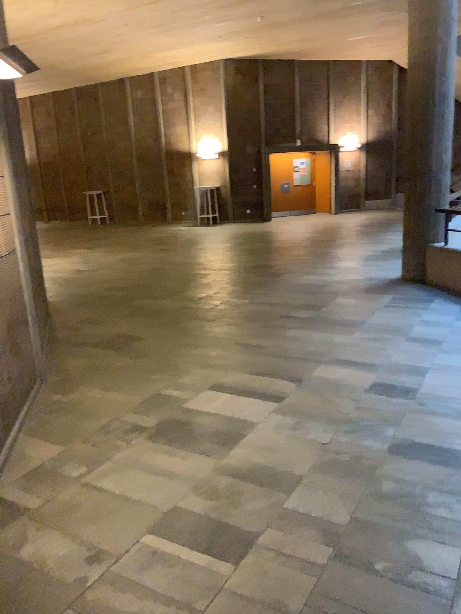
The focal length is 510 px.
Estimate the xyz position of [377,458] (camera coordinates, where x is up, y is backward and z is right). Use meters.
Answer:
(-0.83, -2.68, 0.77)

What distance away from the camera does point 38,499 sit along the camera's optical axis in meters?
2.50

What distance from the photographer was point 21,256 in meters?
3.56

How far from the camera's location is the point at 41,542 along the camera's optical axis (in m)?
2.19

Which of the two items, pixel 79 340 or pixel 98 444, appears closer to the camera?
pixel 98 444

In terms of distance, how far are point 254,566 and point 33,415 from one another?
2015mm

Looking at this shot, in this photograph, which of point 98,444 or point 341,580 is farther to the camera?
point 98,444

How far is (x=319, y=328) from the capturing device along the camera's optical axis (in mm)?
4891

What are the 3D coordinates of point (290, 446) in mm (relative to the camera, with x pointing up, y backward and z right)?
(-817, -2857, 342)

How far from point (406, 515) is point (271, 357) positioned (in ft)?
6.98

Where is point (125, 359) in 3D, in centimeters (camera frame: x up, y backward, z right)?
(-51, -437, -90)

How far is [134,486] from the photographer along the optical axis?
2.56m

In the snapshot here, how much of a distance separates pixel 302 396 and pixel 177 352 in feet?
4.58

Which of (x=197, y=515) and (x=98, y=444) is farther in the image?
(x=98, y=444)

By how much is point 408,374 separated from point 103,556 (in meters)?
2.50

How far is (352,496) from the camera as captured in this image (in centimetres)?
238

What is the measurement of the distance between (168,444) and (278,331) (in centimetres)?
218

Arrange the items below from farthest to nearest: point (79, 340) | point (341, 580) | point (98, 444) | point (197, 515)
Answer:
point (79, 340) > point (98, 444) > point (197, 515) > point (341, 580)

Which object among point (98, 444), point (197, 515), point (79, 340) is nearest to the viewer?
point (197, 515)

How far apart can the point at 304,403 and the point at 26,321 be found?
6.52 feet

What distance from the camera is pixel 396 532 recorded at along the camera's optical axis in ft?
6.97

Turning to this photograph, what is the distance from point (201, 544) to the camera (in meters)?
2.12

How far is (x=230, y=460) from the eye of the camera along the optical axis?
2748mm
